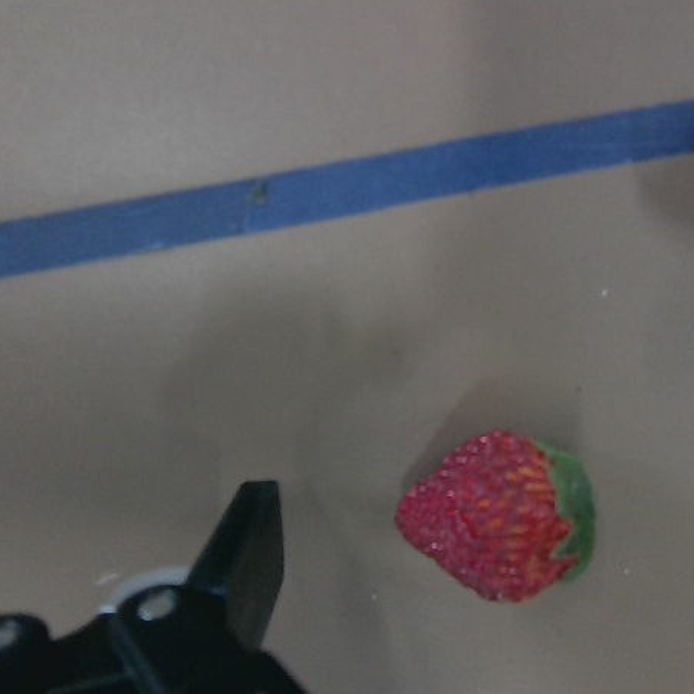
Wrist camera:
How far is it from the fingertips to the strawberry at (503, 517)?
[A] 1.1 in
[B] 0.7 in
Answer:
[A] 1.1 in
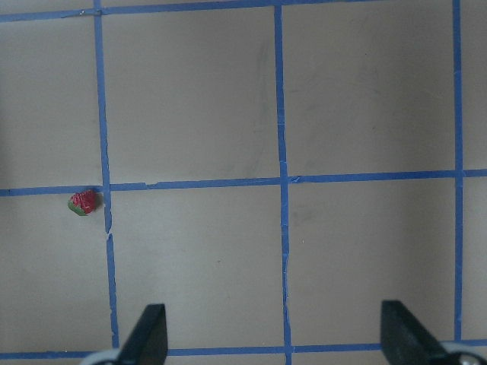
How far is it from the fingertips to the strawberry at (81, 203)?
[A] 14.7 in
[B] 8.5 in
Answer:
[A] 14.7 in
